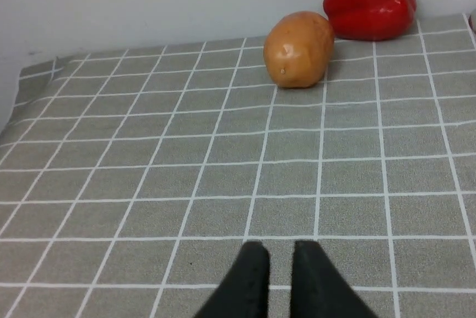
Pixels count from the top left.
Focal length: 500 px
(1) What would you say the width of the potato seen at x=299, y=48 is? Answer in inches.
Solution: Approximately 2.5in.
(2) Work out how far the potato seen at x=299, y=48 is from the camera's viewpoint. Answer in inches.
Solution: About 16.8in from the camera.
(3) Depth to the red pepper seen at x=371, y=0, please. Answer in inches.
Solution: About 18.8in.
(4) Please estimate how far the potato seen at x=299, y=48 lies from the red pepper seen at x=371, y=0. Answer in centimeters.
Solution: Best guess: 10.3cm.
